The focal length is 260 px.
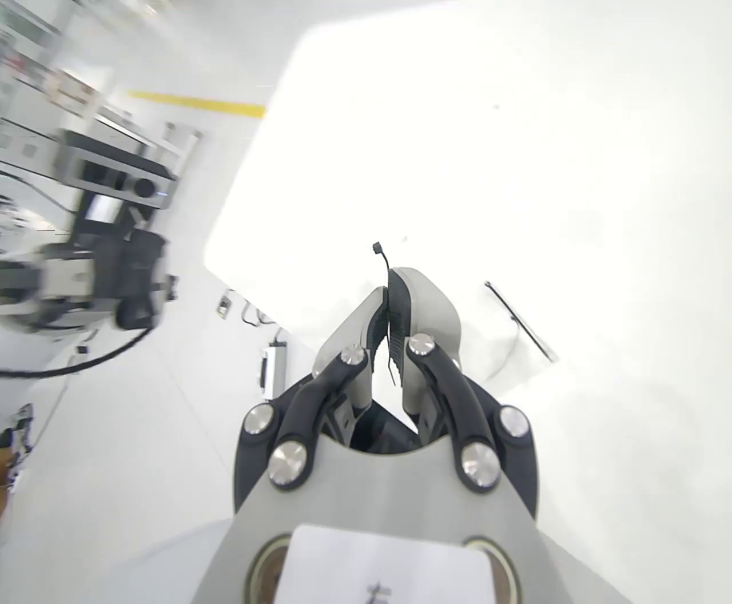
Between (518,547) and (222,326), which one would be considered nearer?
(518,547)

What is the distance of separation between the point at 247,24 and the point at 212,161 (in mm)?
1281

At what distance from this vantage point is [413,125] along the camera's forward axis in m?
0.388

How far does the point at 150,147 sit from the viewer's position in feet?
8.387

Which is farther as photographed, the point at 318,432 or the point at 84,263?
the point at 84,263

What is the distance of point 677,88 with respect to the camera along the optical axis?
0.808 ft

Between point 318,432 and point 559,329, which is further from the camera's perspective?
point 559,329

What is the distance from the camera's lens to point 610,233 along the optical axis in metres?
0.250

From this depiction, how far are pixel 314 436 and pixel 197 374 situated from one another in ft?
6.569

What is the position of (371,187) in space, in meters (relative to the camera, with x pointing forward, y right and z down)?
(0.402, -0.026, -0.150)

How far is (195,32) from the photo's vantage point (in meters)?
2.683

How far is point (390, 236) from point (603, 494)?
0.342 meters

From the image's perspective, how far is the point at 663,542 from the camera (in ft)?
0.646

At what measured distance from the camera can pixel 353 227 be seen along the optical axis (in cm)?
40.4

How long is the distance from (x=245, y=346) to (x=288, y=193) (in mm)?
1266

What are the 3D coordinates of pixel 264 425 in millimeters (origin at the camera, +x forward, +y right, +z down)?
(67, -33, 38)

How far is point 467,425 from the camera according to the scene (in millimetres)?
64
